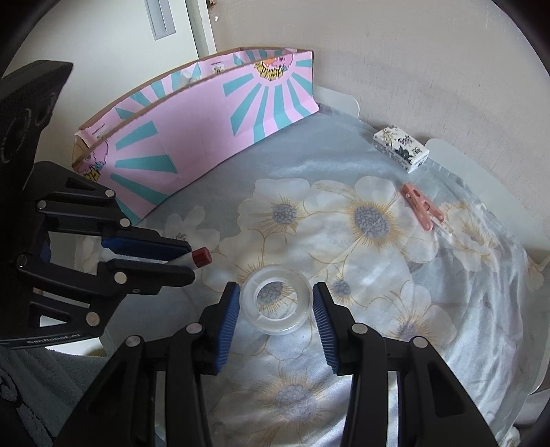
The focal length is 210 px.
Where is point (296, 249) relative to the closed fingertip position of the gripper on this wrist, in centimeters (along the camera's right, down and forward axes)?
(1.6, -2.4, 3.2)

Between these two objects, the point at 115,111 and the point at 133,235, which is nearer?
the point at 133,235

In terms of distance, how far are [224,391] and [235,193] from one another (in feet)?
0.55

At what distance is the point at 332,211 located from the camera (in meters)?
0.18

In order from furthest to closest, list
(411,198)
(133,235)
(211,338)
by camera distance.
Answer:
(411,198) → (133,235) → (211,338)

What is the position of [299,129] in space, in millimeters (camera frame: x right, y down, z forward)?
(31, -133, 247)

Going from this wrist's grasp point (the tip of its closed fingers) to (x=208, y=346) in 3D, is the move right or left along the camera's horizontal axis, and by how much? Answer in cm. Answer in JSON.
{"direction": "left", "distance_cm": 2.6}

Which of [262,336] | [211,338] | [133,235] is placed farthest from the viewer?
[262,336]

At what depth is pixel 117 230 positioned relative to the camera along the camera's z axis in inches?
3.59

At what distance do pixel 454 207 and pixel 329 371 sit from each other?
20.4cm

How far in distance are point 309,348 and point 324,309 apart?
55 mm

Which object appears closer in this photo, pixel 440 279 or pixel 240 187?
pixel 440 279

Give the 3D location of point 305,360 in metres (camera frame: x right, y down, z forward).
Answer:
(0.020, 0.083, 0.119)

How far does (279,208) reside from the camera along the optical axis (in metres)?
0.18

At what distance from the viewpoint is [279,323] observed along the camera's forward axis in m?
0.11

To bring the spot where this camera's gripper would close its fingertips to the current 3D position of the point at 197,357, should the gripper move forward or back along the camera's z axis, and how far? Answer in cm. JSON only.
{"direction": "back", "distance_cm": 6.6}

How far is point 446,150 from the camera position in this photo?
0.606ft

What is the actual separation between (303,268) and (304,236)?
27mm

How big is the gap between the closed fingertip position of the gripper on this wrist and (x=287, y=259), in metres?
0.03

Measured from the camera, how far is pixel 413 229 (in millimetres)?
159

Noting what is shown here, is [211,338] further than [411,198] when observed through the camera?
No

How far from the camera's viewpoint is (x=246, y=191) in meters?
0.20

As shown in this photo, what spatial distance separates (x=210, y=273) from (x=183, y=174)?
0.10m

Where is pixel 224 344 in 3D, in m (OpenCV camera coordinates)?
(-0.021, 0.045, 0.076)

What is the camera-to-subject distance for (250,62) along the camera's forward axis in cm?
16.6

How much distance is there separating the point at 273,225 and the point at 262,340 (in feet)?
0.30

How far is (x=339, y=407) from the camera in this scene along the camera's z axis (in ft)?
0.32
